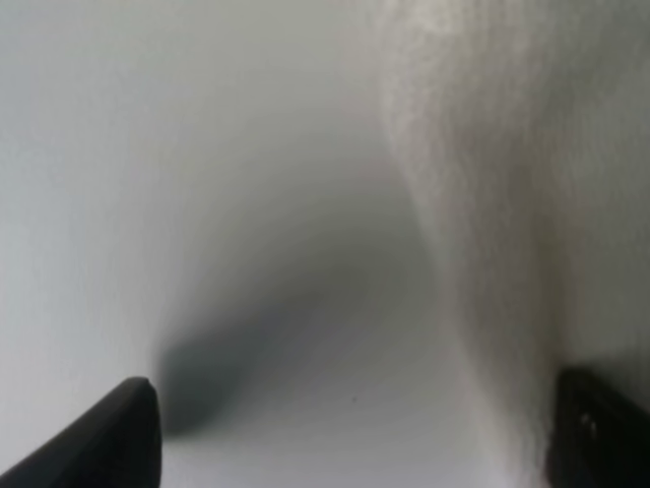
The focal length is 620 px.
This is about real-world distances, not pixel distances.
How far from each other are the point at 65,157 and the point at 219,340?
44mm

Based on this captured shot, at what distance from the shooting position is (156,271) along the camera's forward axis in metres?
0.117

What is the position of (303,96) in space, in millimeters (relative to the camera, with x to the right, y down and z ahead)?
(-4, -25, 109)

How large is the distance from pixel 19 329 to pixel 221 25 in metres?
0.069

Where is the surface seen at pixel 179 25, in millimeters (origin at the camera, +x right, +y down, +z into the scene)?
(-25, -37, 107)

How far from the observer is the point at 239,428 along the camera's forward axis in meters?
0.123

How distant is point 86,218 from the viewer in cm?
11.5

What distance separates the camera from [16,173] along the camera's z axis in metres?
0.113

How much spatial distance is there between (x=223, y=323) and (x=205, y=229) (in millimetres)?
19

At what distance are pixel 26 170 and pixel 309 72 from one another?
5.4 cm

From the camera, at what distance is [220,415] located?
0.123 metres

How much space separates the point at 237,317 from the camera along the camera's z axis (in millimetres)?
118

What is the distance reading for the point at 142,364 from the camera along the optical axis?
0.121 meters

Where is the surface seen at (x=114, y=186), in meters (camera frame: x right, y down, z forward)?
(-0.038, -0.010, 0.113)

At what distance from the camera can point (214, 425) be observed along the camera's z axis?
123mm

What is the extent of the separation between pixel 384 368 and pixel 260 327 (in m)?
0.025

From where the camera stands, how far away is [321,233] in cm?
11.4
